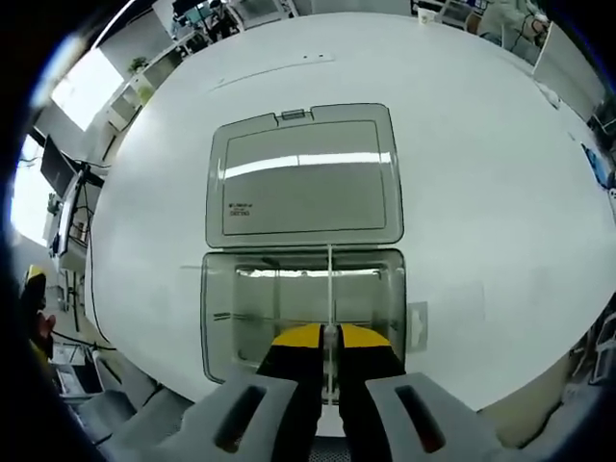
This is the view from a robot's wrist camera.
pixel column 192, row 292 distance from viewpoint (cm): 20
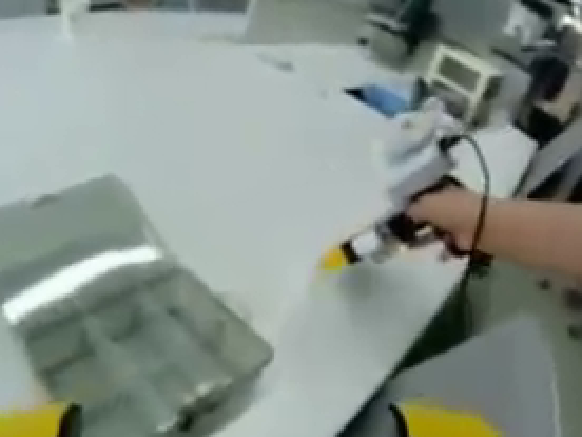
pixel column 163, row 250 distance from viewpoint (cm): 40
